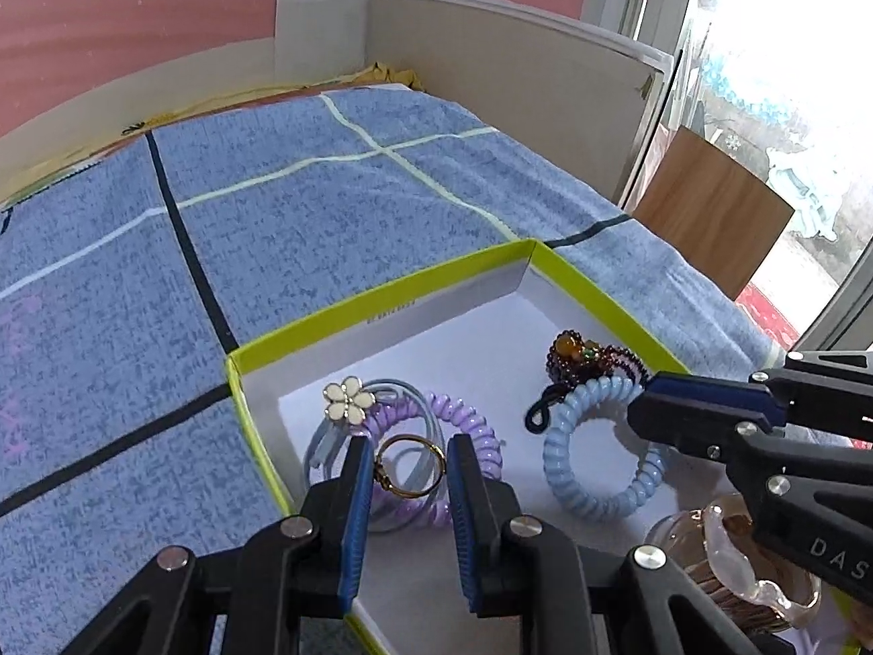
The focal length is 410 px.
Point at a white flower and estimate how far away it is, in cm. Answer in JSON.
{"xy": [348, 402], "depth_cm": 13.4}
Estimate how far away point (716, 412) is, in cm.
10.4
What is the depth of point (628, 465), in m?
0.147
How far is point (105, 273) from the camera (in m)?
0.189
